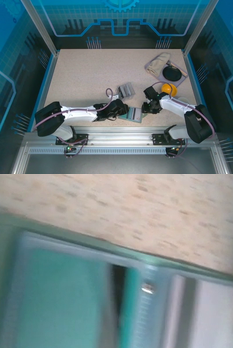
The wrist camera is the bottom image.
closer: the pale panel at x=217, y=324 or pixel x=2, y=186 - Pixel x=2, y=186
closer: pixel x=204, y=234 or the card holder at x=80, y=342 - The card holder at x=80, y=342
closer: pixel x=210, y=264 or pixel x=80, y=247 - Pixel x=80, y=247
